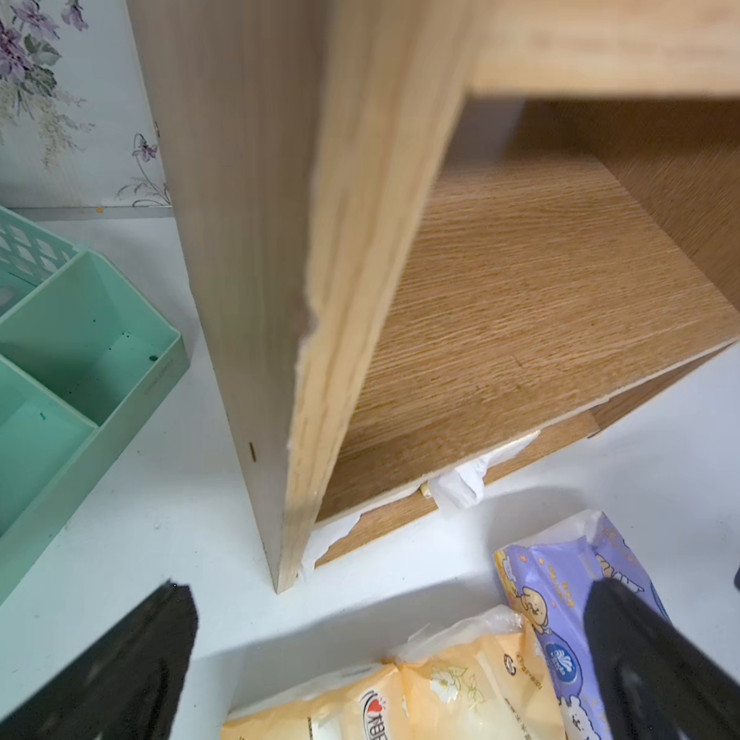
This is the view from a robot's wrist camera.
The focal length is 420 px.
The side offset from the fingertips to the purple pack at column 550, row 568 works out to 0.111m right.
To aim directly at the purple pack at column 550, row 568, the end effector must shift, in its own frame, down.
